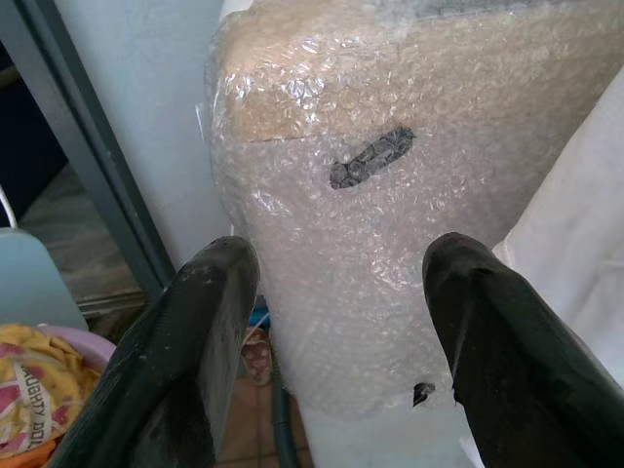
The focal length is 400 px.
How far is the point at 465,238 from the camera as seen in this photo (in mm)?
99

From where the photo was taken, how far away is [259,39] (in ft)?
0.74

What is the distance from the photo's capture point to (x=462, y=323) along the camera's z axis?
0.08 metres

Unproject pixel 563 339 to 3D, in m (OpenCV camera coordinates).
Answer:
(0.038, 0.017, 0.061)

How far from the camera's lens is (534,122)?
0.768 ft

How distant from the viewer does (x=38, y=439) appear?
30.6 centimetres

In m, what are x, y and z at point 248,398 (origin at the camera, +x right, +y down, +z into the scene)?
(-0.165, 0.400, 0.945)

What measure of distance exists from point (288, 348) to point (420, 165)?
21.3 cm

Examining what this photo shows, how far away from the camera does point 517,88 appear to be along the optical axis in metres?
0.23

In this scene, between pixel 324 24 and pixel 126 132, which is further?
pixel 126 132

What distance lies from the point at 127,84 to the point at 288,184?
627 mm

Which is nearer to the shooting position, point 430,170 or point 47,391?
point 430,170

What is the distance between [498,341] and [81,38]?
82.9 centimetres

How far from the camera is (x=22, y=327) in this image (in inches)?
15.56

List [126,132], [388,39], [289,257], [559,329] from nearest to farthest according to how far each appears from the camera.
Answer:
[559,329] < [388,39] < [289,257] < [126,132]

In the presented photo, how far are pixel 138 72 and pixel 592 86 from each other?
721 mm

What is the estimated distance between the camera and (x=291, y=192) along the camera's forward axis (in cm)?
26.1

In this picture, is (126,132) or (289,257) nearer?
(289,257)

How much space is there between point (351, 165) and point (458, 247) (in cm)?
16.0

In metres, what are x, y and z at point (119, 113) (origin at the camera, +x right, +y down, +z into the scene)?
(-0.381, -0.227, 0.760)

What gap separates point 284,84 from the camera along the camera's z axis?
8.96 inches

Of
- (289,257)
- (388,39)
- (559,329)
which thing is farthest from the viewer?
(289,257)

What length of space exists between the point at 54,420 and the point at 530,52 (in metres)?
0.43
